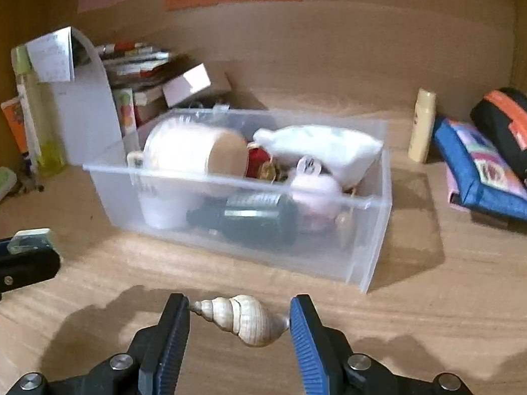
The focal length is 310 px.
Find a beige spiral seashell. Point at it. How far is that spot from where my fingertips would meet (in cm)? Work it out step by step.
Where the fingertips would meet: pixel (239, 313), depth ≈ 12.9 cm
Beige spiral seashell: pixel (243, 316), depth ≈ 11.5 cm
Ahead = object depth - fingertip depth = 11.5 - 12.9 = -1.4 cm
Right of the fingertips ≈ 0.1 cm
Down from the fingertips ≈ -0.3 cm
Straight-line distance = sqrt(ahead^2 + right^2 + down^2) = sqrt((-1.4)^2 + 0.1^2 + (-0.3)^2) = 1.4 cm
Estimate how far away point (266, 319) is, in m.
0.117
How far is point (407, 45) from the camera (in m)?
0.315
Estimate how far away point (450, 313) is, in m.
0.184
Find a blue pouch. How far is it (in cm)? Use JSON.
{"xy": [488, 185], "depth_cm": 22.0}
